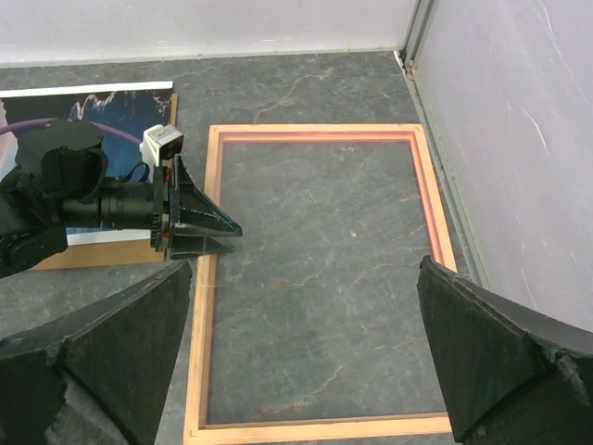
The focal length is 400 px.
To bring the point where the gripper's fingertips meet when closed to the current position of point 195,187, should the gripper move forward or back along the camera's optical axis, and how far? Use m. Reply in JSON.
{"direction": "forward", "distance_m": 0.335}

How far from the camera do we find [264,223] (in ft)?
1.85

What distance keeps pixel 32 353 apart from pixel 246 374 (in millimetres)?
433

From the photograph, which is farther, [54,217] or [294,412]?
[294,412]

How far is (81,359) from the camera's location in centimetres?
7.8

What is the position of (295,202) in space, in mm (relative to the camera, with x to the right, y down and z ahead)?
(-1, -29, 582)

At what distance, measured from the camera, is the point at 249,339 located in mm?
489

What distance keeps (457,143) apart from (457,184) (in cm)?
6.9

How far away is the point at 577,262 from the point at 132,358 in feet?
1.46

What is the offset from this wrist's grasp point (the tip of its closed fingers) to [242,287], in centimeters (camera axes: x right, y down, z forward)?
(-7.2, 6.7, 37.1)

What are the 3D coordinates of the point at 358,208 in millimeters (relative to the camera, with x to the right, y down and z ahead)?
(90, -21, 580)

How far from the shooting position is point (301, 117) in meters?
0.66

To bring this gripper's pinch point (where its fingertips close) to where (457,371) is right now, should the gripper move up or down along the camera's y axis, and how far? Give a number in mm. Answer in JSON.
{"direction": "down", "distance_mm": 24}

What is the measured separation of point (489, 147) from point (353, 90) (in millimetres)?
259

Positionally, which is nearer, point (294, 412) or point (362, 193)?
point (294, 412)

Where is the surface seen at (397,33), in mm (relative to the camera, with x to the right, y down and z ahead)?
(190, -355, 746)

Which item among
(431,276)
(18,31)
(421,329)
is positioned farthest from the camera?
(18,31)

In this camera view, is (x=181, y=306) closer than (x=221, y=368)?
Yes

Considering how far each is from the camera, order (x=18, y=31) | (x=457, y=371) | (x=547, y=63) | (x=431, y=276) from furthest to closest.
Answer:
(x=18, y=31) > (x=547, y=63) > (x=431, y=276) > (x=457, y=371)

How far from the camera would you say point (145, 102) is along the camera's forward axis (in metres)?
0.66

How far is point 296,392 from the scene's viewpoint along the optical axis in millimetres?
461

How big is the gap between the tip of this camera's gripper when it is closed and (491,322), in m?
0.07

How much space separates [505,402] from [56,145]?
1.317ft

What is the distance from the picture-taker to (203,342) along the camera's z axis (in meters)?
0.48

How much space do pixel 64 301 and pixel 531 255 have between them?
579mm

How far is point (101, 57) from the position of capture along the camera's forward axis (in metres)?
0.72

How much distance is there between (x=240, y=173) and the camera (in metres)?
0.60
